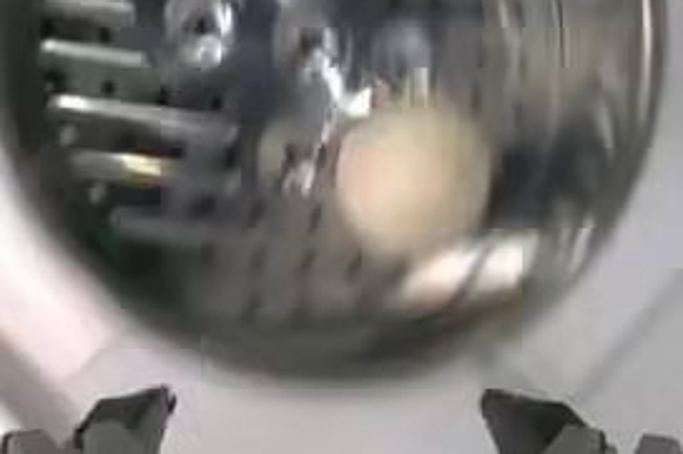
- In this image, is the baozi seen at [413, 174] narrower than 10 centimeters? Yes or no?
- yes
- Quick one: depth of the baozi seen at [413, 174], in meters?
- about 0.405 meters
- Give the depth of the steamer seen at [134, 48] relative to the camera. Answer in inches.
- about 15.1 inches
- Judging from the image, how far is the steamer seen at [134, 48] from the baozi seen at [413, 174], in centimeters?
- about 14.7 centimeters
